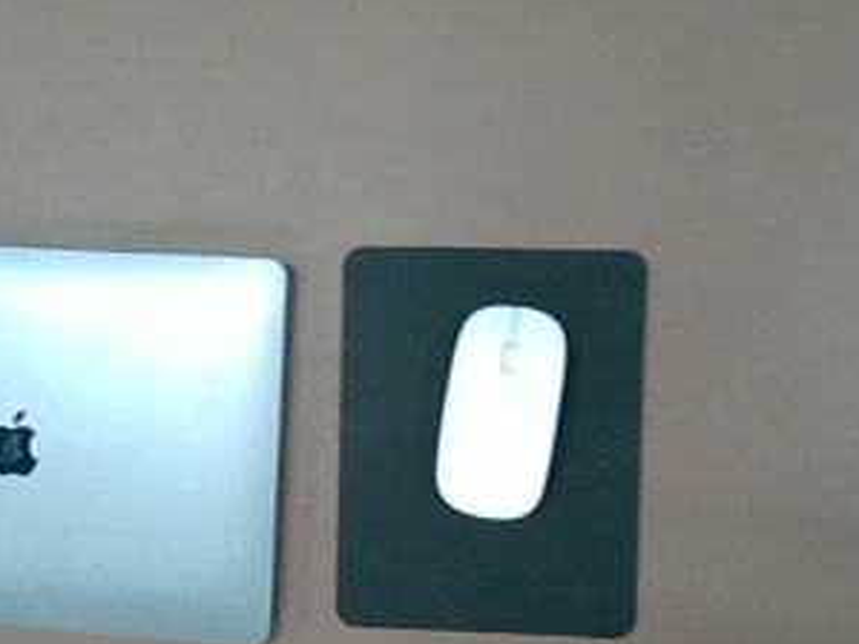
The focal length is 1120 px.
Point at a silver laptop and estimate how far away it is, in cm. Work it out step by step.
Pixel: (24, 438)
Opposite edges: (9, 622), (26, 249)
Apparent size = sqrt((26 - 9)^2 + (622 - 249)^2) = 373 px
True size ≈ 21.0 cm
Distance = focal length * true size / apparent size = 1120 * 21.0 / 373 = 63.1 cm
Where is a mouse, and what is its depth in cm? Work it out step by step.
Pixel: (504, 389)
Opposite edges: (483, 518), (519, 306)
Apparent size = sqrt((519 - 483)^2 + (518 - 306)^2) = 215 px
True size ≈ 11.4 cm
Distance = focal length * true size / apparent size = 1120 * 11.4 / 215 = 59.4 cm
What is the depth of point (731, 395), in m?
0.593
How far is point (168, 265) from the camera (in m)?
0.610
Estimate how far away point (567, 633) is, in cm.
60.4
